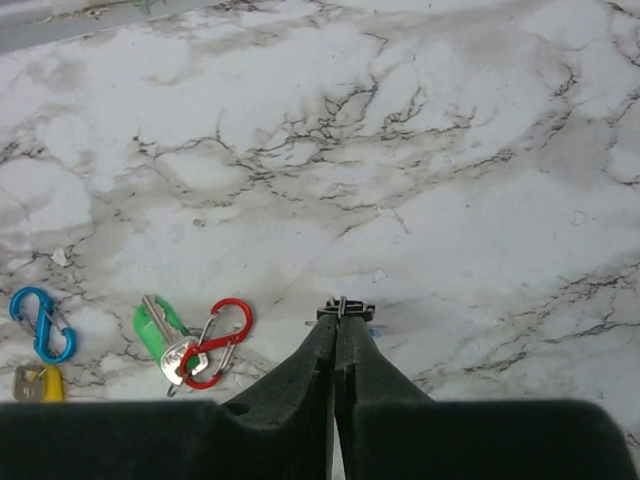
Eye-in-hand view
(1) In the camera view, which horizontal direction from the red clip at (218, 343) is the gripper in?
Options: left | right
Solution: right
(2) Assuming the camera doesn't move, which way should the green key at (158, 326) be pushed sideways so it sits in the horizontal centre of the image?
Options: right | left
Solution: right
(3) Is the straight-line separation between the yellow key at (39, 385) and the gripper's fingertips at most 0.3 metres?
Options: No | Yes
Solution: Yes
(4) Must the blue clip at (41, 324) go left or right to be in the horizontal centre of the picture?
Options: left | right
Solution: right
